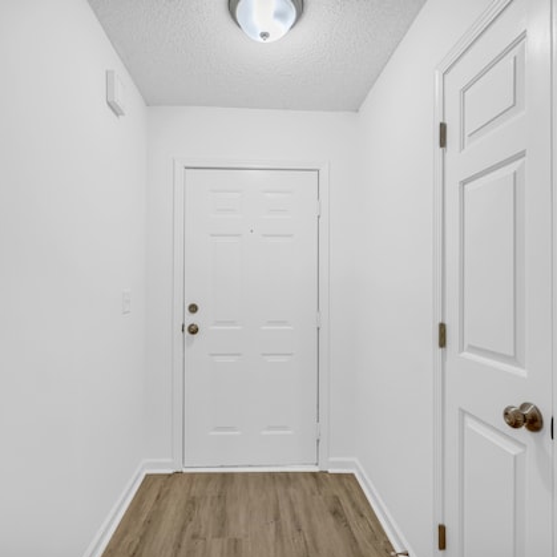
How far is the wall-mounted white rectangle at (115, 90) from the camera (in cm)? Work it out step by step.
Edges: (108, 69), (117, 117)
True span ≈ 23.7 cm
Span in the image = √((117 - 108)² + (117 - 69)²) = 49 px
Focal length ≈ 390 px
Depth = focal length × true span / span in the image = 390 × 23.7 / 49 = 188.6 cm
